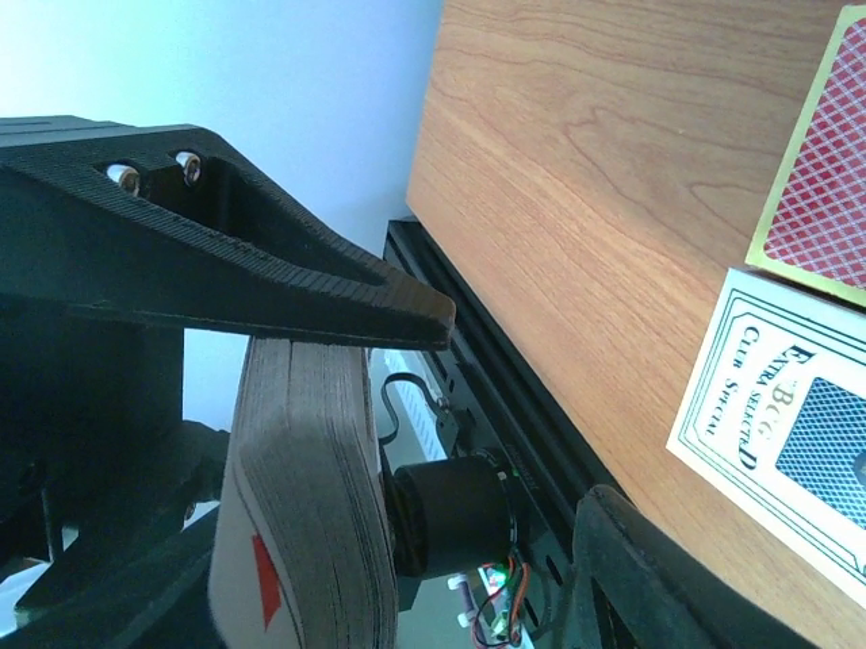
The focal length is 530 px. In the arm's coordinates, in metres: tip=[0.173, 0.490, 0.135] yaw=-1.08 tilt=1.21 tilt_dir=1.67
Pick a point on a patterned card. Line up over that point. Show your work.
Patterned card: pixel (771, 419)
Where the gripper would land: (817, 446)
Gap right in the image ≈ -0.012 m
Gap up in the image ≈ 0.004 m
Image right, in the arm's axes = (cos(yaw), sin(yaw)) = (cos(-1.08), sin(-1.08)) = (0.471, -0.882)
Image up, in the arm's axes = (-sin(yaw), cos(yaw)) = (0.882, 0.471)
Move = gap right · image right + gap up · image up = -0.012 · (0.471, -0.882) + 0.004 · (0.882, 0.471) = (-0.002, 0.012) m
New position = tip + move = (0.173, 0.490) + (-0.002, 0.012) = (0.171, 0.502) m
Distance to move = √((-0.002)² + 0.012²) = 0.012 m
Already lined up (within 0.02 m)? 0.012 < 0.02, so yes
